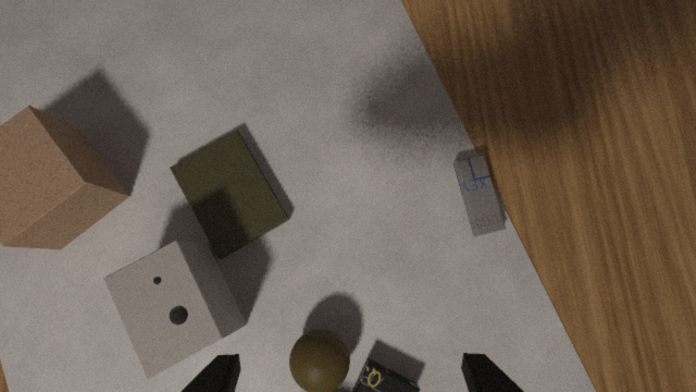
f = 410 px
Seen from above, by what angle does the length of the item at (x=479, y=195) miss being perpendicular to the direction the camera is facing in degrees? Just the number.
77
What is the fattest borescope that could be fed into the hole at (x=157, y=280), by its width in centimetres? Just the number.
0.5
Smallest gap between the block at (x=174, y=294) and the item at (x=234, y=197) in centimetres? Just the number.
0.4
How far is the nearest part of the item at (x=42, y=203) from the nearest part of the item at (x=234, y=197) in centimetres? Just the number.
3.7
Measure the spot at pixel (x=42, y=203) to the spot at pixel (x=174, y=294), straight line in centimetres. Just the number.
10.3
